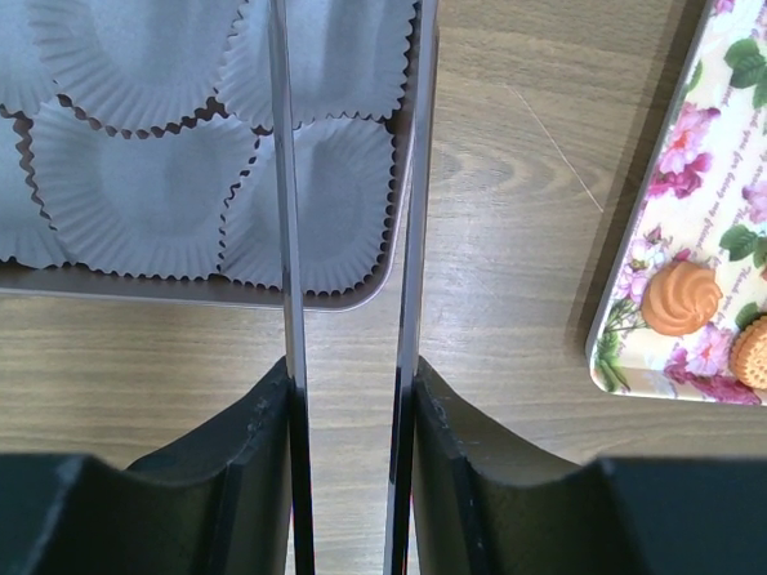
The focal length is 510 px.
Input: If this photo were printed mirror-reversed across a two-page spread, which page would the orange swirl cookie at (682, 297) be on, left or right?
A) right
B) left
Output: B
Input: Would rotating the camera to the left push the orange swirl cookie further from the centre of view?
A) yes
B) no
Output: A
